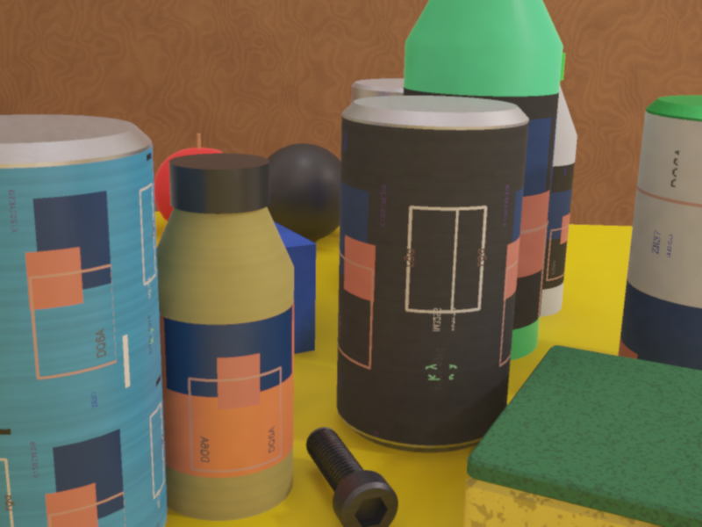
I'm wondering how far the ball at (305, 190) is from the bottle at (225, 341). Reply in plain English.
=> My estimate is 315 millimetres.
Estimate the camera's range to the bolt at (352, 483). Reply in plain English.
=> 264 millimetres from the camera.
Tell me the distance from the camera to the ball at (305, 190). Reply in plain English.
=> The camera is 565 millimetres from the ball at (305, 190).
